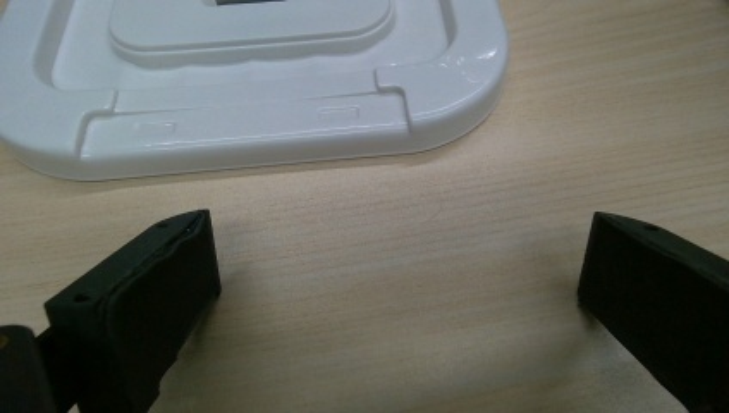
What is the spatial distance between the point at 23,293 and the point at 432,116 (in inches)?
4.92

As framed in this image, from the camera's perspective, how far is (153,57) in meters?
0.12

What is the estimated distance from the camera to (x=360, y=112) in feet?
0.37

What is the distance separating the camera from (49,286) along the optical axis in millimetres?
102

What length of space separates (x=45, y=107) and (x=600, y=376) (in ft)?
0.57

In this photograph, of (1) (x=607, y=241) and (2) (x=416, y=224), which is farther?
(2) (x=416, y=224)

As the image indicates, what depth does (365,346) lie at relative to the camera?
95 mm

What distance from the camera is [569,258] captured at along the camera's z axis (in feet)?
0.34

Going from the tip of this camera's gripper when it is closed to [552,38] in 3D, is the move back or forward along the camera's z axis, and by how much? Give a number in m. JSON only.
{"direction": "forward", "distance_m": 0.027}

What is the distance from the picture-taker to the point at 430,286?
10.1cm

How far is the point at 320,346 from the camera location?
0.311 ft

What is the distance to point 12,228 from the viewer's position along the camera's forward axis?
0.11 meters

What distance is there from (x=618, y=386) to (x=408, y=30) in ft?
0.41

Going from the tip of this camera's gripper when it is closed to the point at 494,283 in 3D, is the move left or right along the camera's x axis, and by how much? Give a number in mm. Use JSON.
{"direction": "right", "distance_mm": 26}

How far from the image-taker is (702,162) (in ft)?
0.39

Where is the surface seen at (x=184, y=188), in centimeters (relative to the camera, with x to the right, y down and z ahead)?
(-5.5, -0.6, 11.5)

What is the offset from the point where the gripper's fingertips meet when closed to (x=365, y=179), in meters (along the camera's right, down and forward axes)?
(-0.009, -0.016, 0.002)

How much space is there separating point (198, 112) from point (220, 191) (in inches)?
0.98

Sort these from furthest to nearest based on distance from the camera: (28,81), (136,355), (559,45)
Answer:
(559,45) > (28,81) > (136,355)

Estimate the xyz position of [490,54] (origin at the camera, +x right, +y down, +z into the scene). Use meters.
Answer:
(0.041, -0.049, 0.120)

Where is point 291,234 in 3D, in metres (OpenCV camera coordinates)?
(-0.021, 0.008, 0.108)

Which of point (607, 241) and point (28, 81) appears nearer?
point (607, 241)

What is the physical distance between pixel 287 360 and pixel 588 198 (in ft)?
0.32

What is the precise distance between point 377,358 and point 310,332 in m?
0.02

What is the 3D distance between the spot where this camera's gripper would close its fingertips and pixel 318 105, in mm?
45

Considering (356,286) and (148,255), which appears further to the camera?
(356,286)

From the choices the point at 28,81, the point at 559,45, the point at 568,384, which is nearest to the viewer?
the point at 568,384
